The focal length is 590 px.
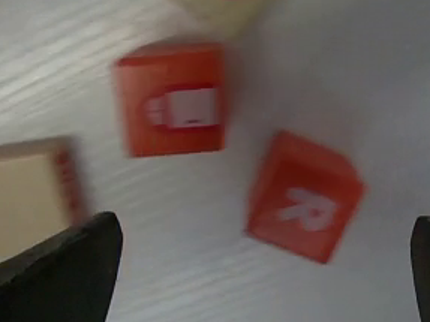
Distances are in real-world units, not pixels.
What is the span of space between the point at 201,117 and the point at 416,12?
81mm

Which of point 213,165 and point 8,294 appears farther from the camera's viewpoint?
point 213,165

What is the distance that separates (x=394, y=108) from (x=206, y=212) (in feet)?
0.252

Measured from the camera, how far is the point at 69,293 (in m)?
0.121

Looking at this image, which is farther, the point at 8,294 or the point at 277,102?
the point at 277,102

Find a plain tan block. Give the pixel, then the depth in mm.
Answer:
(21, 195), 205 mm

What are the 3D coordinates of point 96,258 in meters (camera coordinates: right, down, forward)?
(-0.026, 0.022, 0.138)

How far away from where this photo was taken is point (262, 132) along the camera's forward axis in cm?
20.5

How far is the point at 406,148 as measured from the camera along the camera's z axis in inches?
7.97

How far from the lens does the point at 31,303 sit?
4.11 inches

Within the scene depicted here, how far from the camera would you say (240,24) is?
0.169 meters

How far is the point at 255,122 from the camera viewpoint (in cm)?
20.4

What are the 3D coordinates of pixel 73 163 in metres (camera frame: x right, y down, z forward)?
(-0.049, 0.001, 0.214)

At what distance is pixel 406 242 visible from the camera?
212 mm

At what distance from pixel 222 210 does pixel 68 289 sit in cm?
9.9

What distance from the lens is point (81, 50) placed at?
203mm

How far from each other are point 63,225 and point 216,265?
2.21 inches

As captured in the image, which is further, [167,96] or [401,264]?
[401,264]
